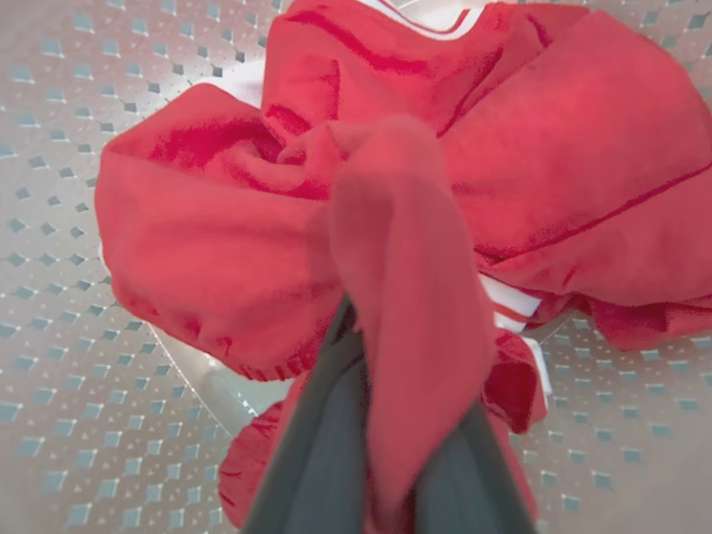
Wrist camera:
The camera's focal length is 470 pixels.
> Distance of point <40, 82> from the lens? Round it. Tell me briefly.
The distance between the lens and point <40, 82> is 14 centimetres.
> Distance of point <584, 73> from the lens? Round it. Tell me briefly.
The distance between the lens and point <584, 73> is 15 centimetres.
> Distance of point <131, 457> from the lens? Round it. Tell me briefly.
The distance between the lens and point <131, 457> is 17 centimetres.
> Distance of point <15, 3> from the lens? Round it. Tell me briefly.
The distance between the lens and point <15, 3> is 12 centimetres.
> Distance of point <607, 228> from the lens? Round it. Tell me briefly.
The distance between the lens and point <607, 228> is 15 centimetres.
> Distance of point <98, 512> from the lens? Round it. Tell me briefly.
The distance between the lens and point <98, 512> is 15 centimetres.
